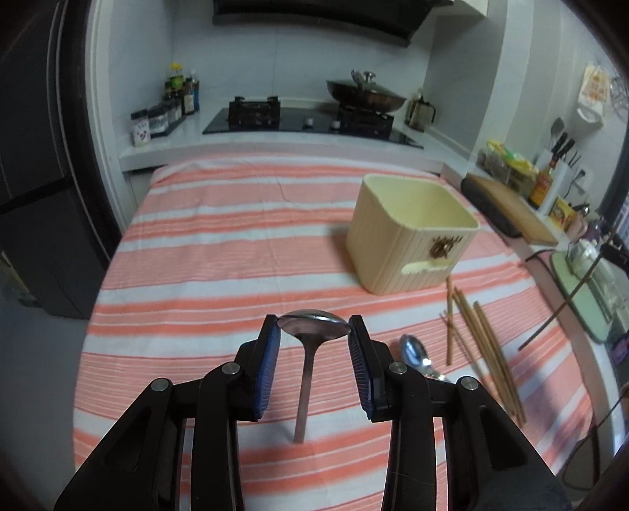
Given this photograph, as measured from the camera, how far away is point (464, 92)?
712 mm

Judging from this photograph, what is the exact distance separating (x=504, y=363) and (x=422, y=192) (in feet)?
1.02

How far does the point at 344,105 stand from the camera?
2.650 ft

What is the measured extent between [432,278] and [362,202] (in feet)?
0.51

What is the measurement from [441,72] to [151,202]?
1320mm

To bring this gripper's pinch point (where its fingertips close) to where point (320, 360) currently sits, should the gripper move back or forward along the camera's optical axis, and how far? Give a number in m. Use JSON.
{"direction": "forward", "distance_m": 0.129}

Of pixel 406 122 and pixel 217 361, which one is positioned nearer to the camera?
pixel 217 361

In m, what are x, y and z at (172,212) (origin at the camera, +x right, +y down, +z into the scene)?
(-0.272, -0.093, 0.410)

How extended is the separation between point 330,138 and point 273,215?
0.38 metres

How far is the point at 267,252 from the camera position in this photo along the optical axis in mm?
366

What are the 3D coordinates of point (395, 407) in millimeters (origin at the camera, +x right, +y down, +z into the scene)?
(27, 48, 66)

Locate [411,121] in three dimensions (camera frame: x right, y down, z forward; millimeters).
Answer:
(506, -714, 1029)

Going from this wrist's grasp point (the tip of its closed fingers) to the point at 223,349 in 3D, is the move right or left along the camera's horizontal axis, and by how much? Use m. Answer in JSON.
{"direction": "left", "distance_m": 0.101}

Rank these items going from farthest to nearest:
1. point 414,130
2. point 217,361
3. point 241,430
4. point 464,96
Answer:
point 414,130 > point 464,96 > point 217,361 > point 241,430

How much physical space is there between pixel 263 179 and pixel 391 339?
42.7 centimetres

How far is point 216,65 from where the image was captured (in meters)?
0.76

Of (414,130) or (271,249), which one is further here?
(414,130)

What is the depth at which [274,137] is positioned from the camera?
59.5 cm

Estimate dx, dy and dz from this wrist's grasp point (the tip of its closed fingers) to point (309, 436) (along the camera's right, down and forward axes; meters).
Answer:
(-0.003, 0.141, 0.065)

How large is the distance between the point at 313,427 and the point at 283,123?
0.81m

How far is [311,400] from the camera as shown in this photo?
22.5cm

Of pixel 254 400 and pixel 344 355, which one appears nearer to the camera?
pixel 254 400

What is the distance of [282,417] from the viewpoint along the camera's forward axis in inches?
8.19

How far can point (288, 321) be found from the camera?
0.11m

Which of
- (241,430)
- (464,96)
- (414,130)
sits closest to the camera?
(241,430)

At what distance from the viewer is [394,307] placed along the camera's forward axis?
323 mm

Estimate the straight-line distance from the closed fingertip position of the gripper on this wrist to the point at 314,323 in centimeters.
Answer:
2.1
